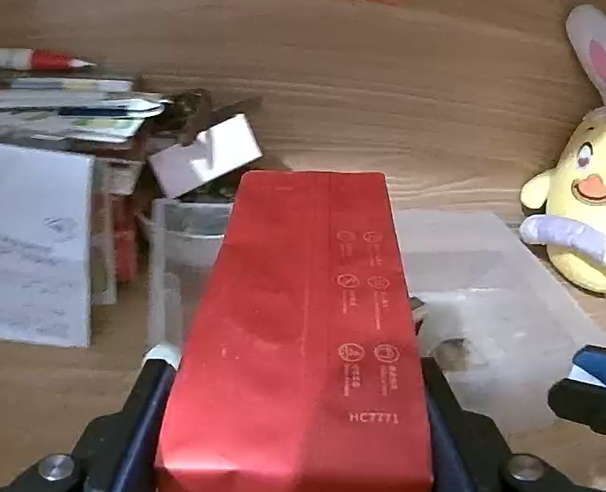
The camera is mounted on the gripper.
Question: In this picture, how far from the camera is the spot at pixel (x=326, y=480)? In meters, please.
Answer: 0.086

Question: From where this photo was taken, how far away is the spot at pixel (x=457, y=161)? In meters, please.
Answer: 0.474

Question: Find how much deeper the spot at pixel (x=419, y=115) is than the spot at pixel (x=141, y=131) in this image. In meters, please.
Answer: 0.135

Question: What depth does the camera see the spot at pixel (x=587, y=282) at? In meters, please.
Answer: 0.416

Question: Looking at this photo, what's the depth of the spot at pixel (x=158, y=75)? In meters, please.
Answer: 0.369

